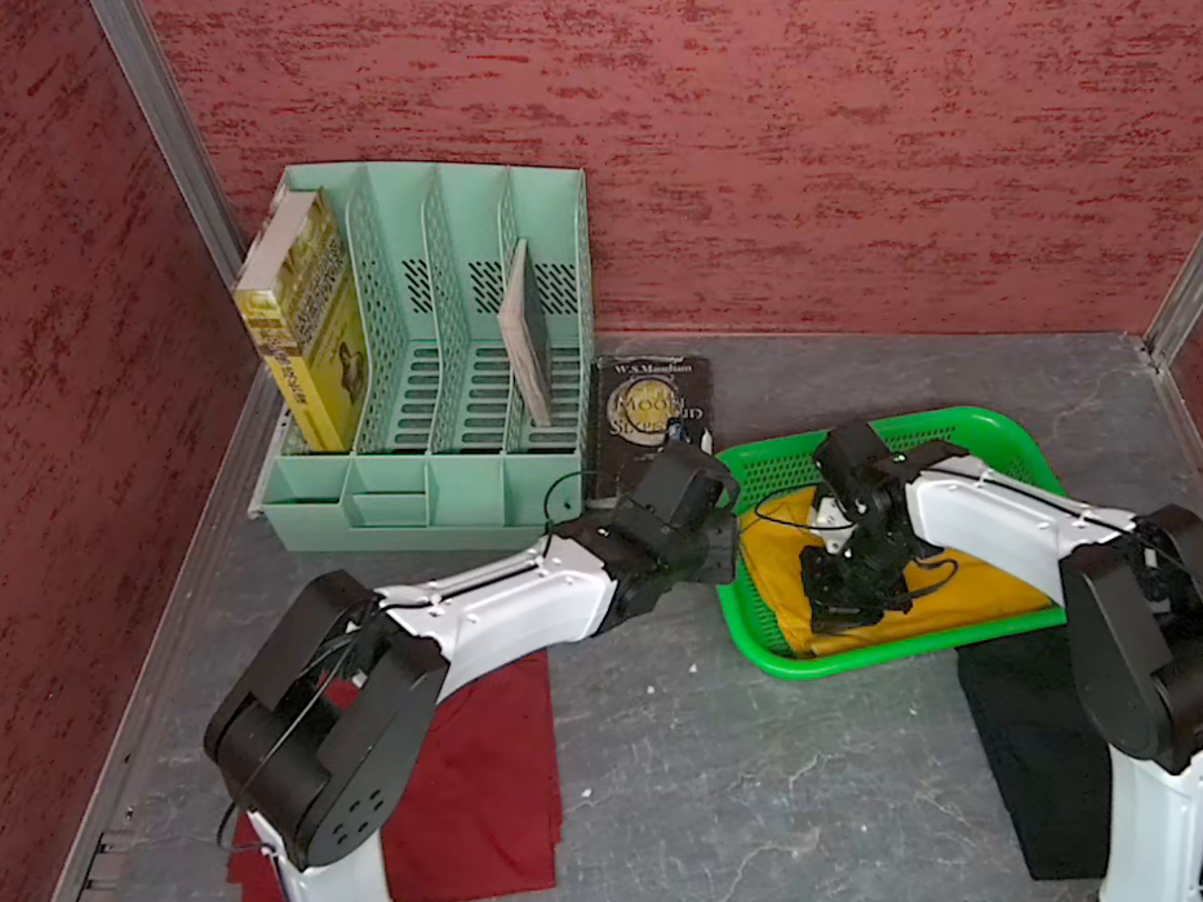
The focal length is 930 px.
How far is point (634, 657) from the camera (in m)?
0.949
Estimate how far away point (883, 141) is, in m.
1.038
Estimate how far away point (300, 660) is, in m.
0.496
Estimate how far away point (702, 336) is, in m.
1.250
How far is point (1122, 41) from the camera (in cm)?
95.3
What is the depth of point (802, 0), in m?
0.917
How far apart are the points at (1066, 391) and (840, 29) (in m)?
0.544
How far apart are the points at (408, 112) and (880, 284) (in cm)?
61.0
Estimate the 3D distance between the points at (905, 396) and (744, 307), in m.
0.240
